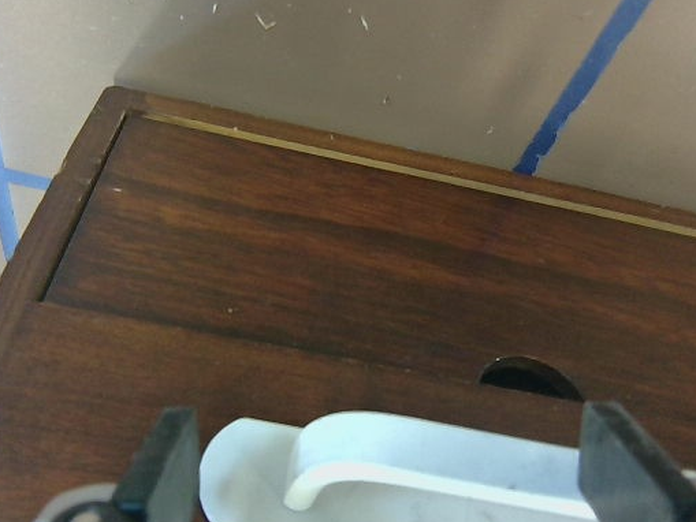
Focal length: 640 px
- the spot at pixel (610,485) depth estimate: 12.6 cm
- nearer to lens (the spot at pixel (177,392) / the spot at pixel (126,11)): the spot at pixel (177,392)
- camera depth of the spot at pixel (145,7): 23.6 cm
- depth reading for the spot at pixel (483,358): 21.6 cm
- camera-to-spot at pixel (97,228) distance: 21.5 cm
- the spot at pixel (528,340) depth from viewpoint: 22.5 cm
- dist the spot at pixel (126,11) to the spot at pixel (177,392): 14.8 cm
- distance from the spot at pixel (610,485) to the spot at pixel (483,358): 9.1 cm
